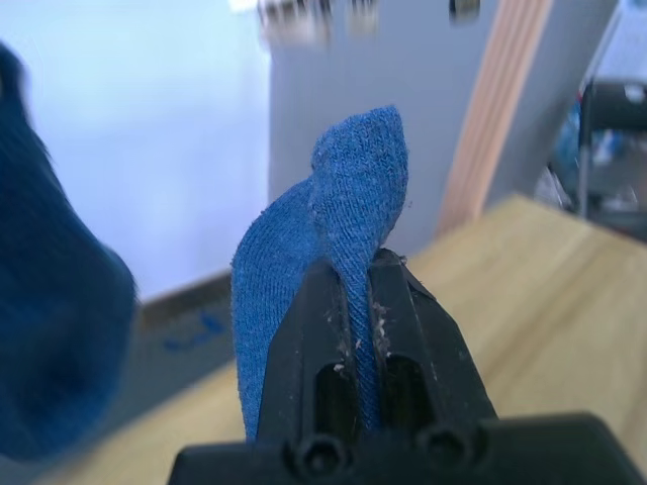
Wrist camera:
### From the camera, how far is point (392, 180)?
0.097 m

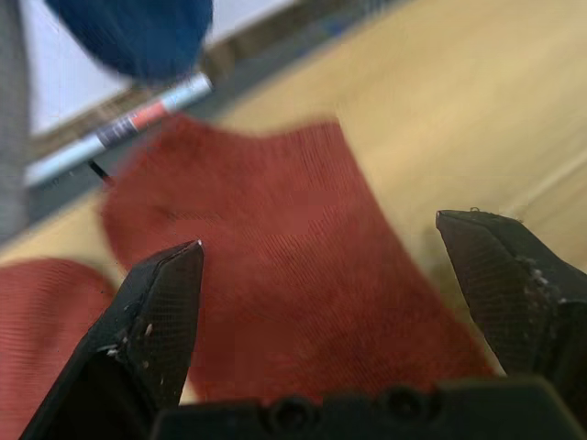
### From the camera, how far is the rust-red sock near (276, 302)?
0.111 m

